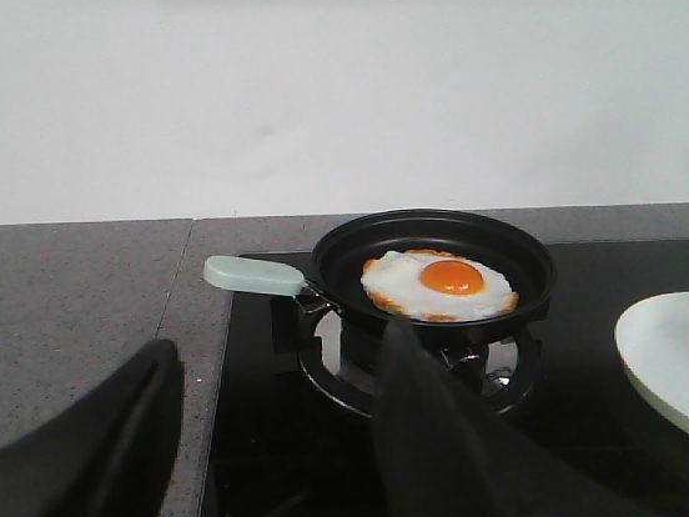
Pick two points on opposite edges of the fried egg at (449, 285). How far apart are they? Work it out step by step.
Actual span ≈ 10.0 cm
Edge pixels: (362, 285), (509, 285)
Span in the image = 509 - 362 = 147 px
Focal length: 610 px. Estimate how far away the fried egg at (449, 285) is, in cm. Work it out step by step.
Distance from the camera = focal length × actual span / span in the image = 610 × 10.0 / 147 = 41.5 cm
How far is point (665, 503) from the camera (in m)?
0.346
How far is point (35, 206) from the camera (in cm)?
71.4
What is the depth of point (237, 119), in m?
0.669
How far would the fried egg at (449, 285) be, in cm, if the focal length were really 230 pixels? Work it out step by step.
Distance from the camera = focal length × actual span / span in the image = 230 × 10.0 / 147 = 15.6 cm
